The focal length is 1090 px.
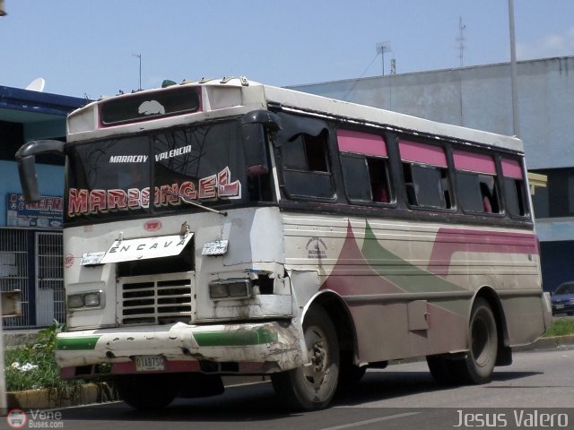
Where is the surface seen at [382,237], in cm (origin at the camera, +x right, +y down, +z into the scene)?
(108, 26, 1227)

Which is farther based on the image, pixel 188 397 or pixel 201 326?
pixel 188 397

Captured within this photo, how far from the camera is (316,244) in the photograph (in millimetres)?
11086

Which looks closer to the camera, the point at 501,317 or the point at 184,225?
the point at 184,225

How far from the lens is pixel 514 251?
15273mm

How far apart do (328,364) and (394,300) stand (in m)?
1.47

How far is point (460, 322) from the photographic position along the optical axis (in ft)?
44.9

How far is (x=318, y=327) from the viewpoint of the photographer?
36.4 ft

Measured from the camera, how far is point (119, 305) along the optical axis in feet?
36.0

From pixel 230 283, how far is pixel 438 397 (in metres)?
3.40

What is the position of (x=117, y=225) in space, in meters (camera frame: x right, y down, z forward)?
(-1.74, 0.11, 11.15)

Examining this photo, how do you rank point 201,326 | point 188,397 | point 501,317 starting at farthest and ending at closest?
point 501,317 > point 188,397 > point 201,326

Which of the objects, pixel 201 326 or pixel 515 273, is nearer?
pixel 201 326

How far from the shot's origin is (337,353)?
11.4m

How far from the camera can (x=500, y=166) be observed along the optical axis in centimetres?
1544

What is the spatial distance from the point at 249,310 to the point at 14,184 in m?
15.6

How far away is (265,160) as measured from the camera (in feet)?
33.8

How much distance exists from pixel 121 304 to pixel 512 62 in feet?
66.8

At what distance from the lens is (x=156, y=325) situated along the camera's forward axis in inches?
419

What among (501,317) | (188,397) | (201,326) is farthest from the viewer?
(501,317)

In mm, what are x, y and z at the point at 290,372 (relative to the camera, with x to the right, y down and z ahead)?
(31, 1534, 10586)

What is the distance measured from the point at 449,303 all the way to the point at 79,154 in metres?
4.95

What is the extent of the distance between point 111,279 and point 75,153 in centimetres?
153
